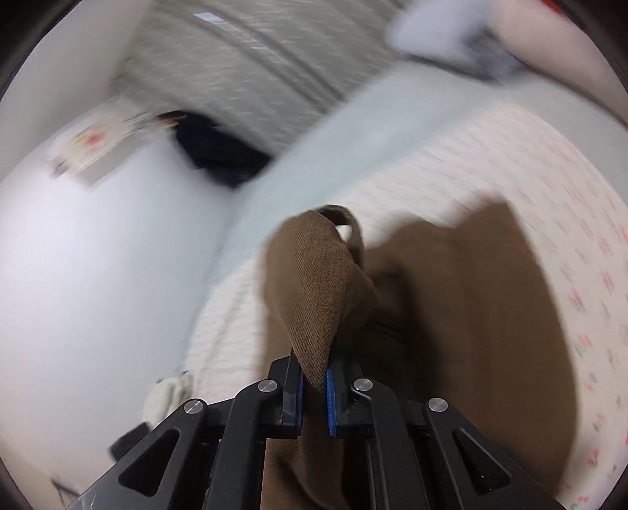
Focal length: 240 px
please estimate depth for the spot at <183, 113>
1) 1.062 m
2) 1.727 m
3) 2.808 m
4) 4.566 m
2) 1.727 m

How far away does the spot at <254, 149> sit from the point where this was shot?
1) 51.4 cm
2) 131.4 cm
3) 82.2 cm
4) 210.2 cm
4) 210.2 cm

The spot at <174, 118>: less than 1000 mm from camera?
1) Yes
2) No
2) No

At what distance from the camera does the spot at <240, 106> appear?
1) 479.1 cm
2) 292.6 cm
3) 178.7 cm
3) 178.7 cm

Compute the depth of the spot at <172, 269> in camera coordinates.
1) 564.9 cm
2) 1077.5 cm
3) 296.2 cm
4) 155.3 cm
4) 155.3 cm

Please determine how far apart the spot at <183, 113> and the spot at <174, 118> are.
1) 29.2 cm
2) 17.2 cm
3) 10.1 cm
3) 10.1 cm

